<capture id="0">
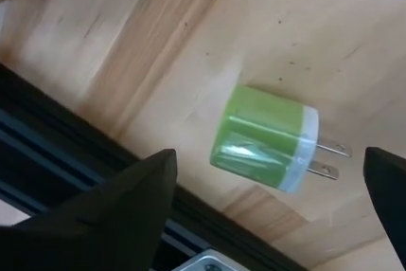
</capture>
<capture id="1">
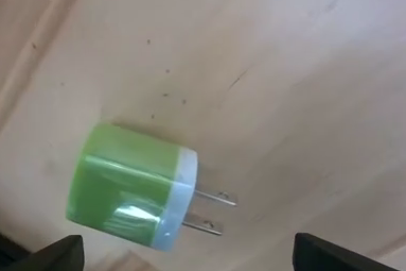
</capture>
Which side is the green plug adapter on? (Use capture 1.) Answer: left
